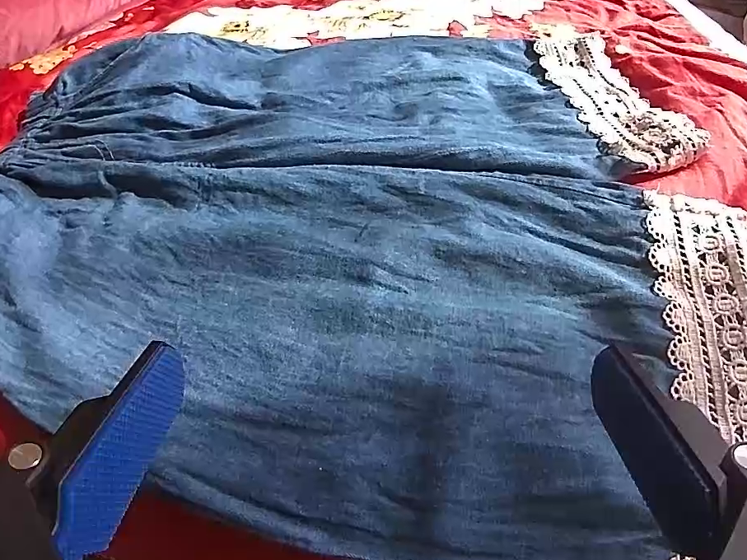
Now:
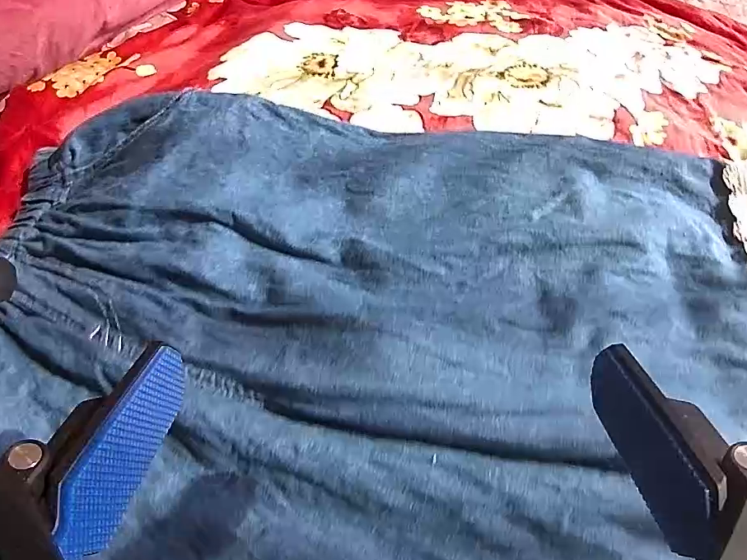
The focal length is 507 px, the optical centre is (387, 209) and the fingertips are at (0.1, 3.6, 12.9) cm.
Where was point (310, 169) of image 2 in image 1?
[235, 70]
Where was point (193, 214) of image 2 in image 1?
[163, 87]
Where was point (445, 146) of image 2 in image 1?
[326, 49]
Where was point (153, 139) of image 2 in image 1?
[128, 61]
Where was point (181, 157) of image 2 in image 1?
[150, 65]
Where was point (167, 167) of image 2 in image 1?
[141, 71]
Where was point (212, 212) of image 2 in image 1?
[175, 84]
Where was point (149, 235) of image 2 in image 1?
[132, 107]
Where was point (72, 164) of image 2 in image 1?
[63, 92]
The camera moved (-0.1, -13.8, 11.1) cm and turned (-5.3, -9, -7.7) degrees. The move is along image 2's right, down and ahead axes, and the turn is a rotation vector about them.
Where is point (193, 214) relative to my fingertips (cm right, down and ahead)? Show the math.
In image 1: (163, 87)
Lens distortion: too large to triangulate
Estimated depth ~ 23.3 cm
Right of the camera ~ -9.4 cm
Down from the camera ~ 0.3 cm
Offset = (right, down, depth) - fingertips = (-9.4, 0.3, 23.3) - (0.1, 3.6, 12.9) = (-9.5, -3.3, 10.4) cm
Between the fingers? no
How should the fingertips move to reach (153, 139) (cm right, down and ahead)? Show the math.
In image 1: (128, 61)
Lens distortion: too large to triangulate
Estimated depth ~ 26.2 cm
Right of the camera ~ -13.2 cm
Down from the camera ~ -3.9 cm
Offset = (right, down, depth) - fingertips = (-13.2, -3.9, 26.2) - (0.1, 3.6, 12.9) = (-13.3, -7.5, 13.3) cm
Between the fingers? no
